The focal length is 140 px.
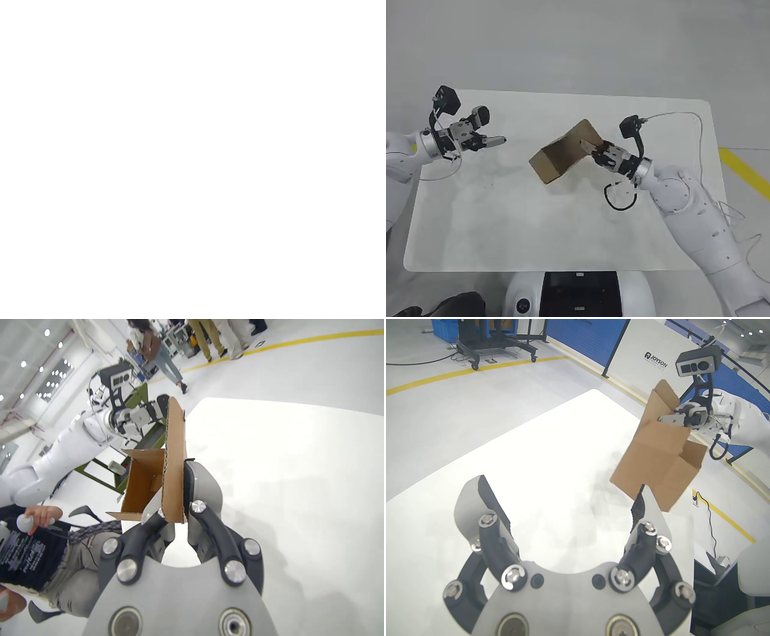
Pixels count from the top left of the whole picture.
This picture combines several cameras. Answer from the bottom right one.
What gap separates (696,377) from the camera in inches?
10.14

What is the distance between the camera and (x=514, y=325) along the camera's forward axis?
2201 millimetres

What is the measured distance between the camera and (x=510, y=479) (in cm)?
30.1

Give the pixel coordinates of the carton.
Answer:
(656,459)

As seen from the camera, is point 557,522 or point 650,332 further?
point 650,332

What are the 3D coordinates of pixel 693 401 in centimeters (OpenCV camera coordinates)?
(27.0, -17.2, 29.4)

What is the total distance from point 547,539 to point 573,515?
2.98 inches

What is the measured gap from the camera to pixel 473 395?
1325mm

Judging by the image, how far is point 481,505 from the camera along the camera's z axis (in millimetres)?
76

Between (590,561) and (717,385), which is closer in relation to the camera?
(590,561)

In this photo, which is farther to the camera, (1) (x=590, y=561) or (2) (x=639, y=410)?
(2) (x=639, y=410)

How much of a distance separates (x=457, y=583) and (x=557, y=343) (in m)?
4.08

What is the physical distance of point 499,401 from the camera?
139.4 cm

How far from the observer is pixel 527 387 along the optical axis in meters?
1.70

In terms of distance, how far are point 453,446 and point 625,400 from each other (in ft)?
8.46

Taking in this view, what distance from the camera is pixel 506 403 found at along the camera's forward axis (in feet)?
4.61

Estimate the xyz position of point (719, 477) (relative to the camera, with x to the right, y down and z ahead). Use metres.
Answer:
(2.265, -0.041, 2.025)

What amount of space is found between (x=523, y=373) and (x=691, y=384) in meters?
2.65
